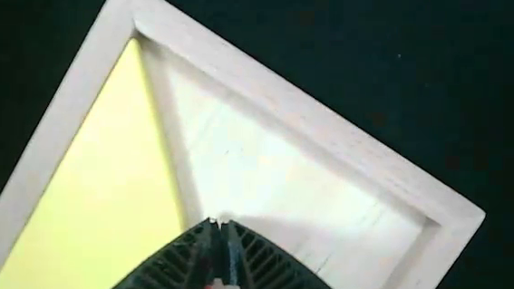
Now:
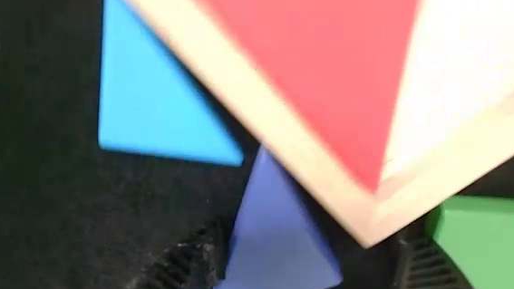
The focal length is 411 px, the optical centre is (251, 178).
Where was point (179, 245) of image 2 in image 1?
on the gripper
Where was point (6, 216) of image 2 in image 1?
out of view
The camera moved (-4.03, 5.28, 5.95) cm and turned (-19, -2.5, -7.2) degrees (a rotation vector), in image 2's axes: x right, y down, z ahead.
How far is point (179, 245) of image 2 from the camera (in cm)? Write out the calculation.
Match in image 1: it moves with the camera, so can't triangulate
Depth by eye ≈ 11.3 cm
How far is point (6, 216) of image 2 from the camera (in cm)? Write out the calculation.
Match in image 1: out of view, so can't triangulate
Depth by eye ≈ 12.6 cm
